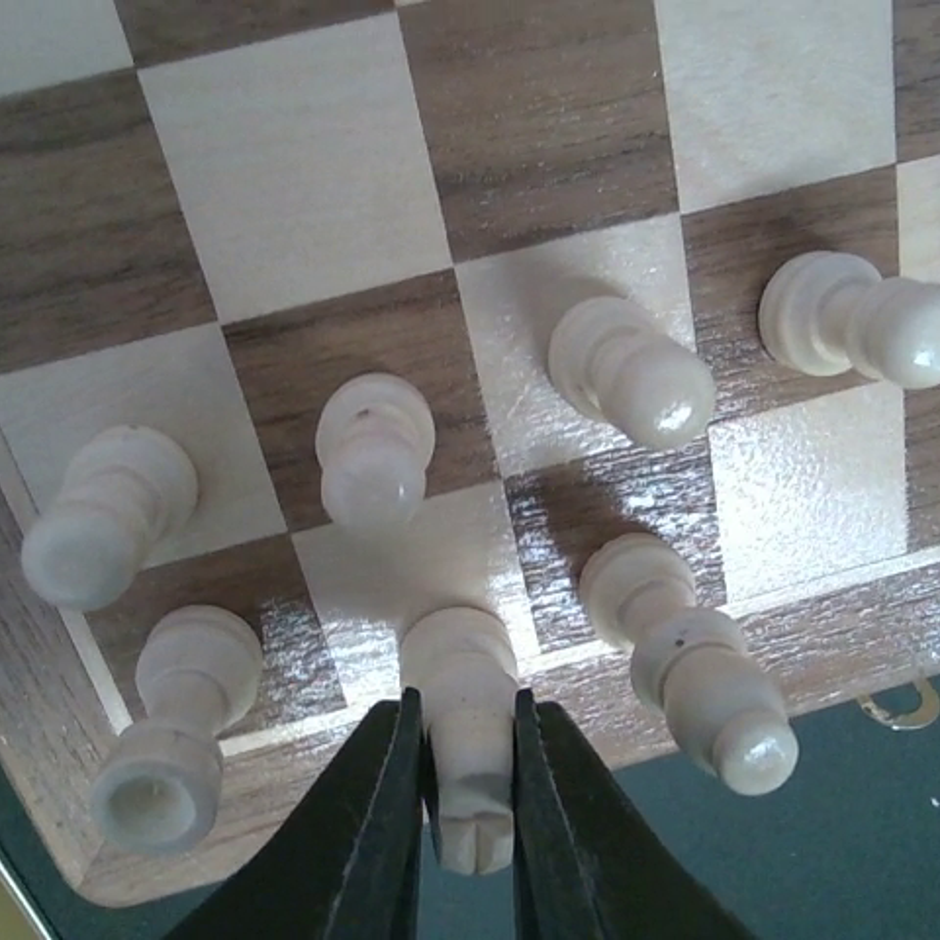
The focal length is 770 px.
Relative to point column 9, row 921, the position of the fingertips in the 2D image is higher.
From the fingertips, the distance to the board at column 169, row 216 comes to 0.07 meters.
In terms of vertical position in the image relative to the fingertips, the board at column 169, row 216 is further up.
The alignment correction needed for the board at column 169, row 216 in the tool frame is 0.04 meters left and 0.06 meters up.
